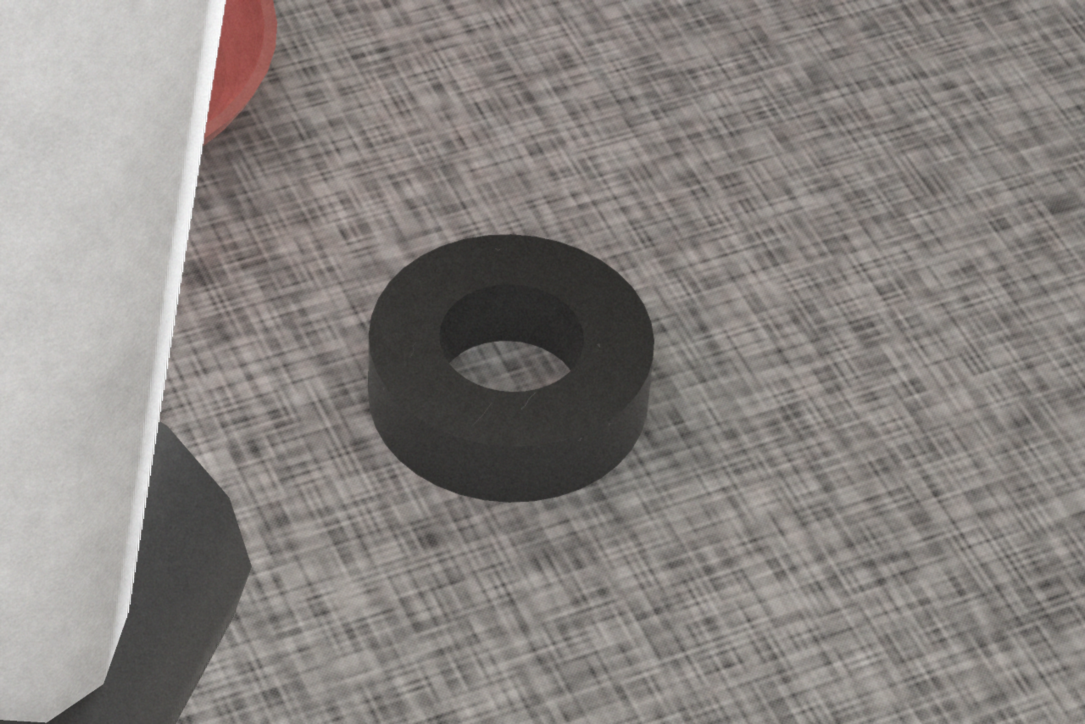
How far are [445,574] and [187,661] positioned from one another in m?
0.15

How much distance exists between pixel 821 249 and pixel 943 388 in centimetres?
5.0

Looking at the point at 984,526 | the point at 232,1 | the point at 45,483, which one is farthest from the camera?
the point at 232,1

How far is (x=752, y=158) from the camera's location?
0.78m

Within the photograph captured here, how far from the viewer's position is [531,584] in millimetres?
688

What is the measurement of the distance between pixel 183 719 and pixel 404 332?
10.3 cm

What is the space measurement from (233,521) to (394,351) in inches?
6.32

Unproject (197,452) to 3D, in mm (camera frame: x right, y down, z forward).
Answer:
(-76, 20, 708)

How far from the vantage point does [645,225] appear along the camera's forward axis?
76.1cm

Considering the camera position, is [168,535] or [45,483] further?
[168,535]

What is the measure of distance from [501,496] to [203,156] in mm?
127

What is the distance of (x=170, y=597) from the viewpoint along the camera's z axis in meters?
0.53

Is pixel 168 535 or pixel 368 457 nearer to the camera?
pixel 168 535

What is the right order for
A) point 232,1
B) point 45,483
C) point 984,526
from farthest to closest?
point 232,1 → point 984,526 → point 45,483

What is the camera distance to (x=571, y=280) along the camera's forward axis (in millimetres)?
722

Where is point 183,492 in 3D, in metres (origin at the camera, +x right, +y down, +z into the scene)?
(-0.060, 0.022, 0.538)

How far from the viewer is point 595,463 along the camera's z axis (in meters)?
0.70

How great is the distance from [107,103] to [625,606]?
31.2 cm

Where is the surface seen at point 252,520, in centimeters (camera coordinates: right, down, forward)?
(-6.3, 3.4, 69.6)

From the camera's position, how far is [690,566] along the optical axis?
0.69 m

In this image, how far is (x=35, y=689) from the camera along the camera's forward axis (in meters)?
0.49

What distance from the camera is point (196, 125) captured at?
422mm

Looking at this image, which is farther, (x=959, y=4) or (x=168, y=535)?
(x=959, y=4)
